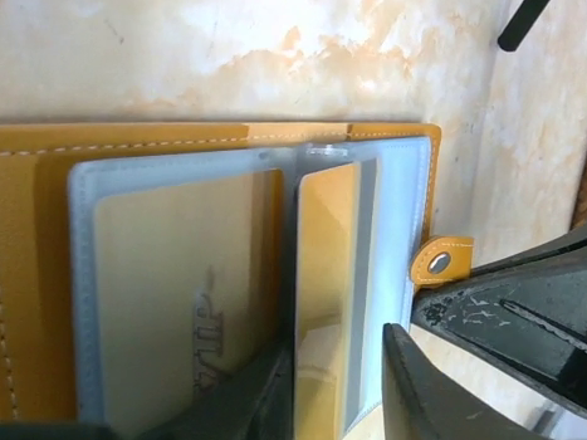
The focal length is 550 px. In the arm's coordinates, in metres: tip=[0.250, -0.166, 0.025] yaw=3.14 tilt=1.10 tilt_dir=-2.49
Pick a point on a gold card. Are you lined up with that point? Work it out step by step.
Gold card: at (185, 235)
Where the gripper would land if lowered straight down: (329, 333)
Offset right in the image ~ -0.045 m
Offset up in the image ~ 0.037 m
Image right, in the arm's axes = (cos(yaw), sin(yaw)) = (cos(3.14), sin(3.14)) = (-1.000, 0.002)
Image up, in the arm's axes = (-sin(yaw), cos(yaw)) = (-0.002, -1.000)
Move = offset right * image right + offset up * image up = -0.045 * (-1.000, 0.002) + 0.037 * (-0.002, -1.000) = (0.045, -0.037) m
Goal = tip + move = (0.250, -0.166) + (0.045, -0.037) = (0.295, -0.203) m
Distance to move = sqrt(0.045**2 + (-0.037)**2) = 0.058 m
Lined up (within 0.02 m)? 0.058 >= 0.02, so no
